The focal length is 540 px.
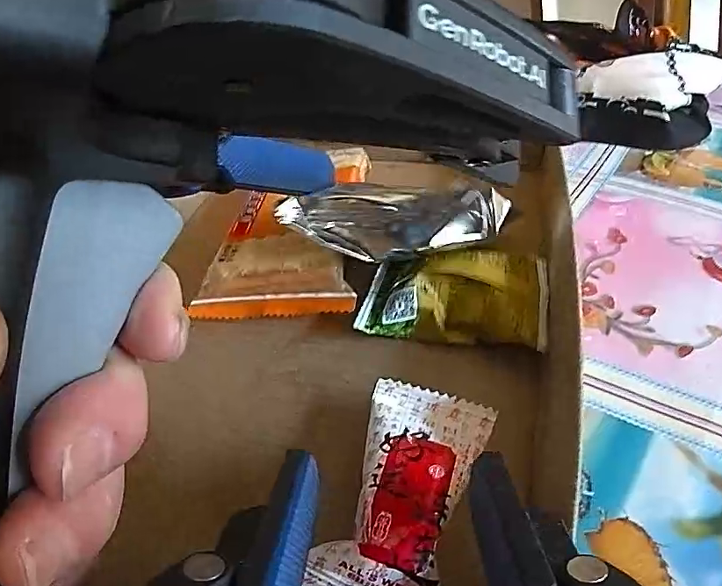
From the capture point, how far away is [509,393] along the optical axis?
17.6 centimetres

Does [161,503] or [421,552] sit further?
[161,503]

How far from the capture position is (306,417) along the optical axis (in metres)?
0.181

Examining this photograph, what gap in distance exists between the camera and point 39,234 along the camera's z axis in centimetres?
7.7

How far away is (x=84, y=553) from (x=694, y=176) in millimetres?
338

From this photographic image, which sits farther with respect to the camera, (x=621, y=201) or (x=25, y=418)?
(x=621, y=201)

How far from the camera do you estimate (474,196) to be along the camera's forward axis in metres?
0.198

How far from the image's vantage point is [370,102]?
7.9 centimetres

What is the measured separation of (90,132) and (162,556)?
5.19 inches

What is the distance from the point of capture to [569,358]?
149 millimetres

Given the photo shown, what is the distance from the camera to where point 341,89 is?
0.074 meters

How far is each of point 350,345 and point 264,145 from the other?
80 millimetres

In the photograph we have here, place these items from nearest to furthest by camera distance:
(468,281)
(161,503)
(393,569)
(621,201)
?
(393,569), (161,503), (468,281), (621,201)

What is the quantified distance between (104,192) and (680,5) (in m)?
1.540

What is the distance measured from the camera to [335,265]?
0.709 feet

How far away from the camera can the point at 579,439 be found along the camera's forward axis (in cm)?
12.2

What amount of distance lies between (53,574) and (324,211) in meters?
0.160

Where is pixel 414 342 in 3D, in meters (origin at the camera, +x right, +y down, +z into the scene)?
(0.020, 0.018, 0.198)

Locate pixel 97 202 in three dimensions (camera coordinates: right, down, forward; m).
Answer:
(-0.046, -0.016, 0.086)

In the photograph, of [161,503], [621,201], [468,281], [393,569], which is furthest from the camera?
[621,201]

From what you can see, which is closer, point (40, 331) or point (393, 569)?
point (40, 331)

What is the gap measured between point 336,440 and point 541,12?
1.432 meters

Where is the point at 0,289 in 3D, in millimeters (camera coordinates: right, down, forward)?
(-56, -1, 71)
